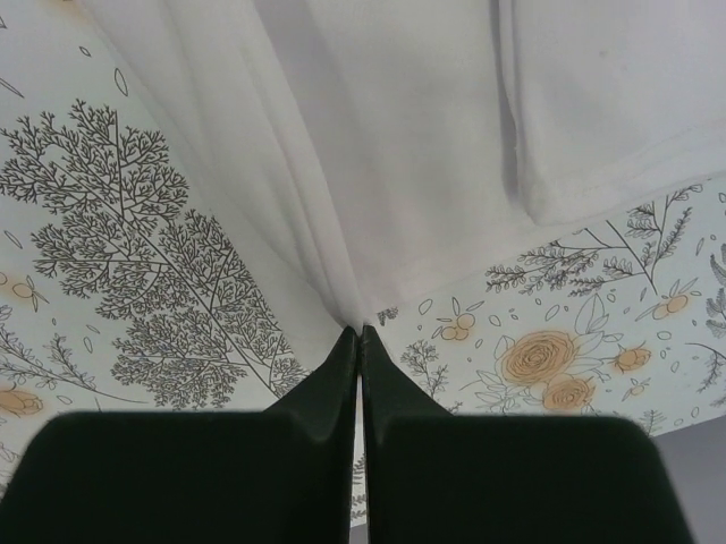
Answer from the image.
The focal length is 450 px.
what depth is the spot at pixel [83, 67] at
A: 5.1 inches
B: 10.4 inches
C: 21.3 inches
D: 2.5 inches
A: 5.1 inches
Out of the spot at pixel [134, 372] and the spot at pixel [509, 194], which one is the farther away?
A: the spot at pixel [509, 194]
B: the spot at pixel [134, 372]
B: the spot at pixel [134, 372]
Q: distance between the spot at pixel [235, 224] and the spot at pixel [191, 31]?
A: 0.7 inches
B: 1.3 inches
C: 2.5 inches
C: 2.5 inches
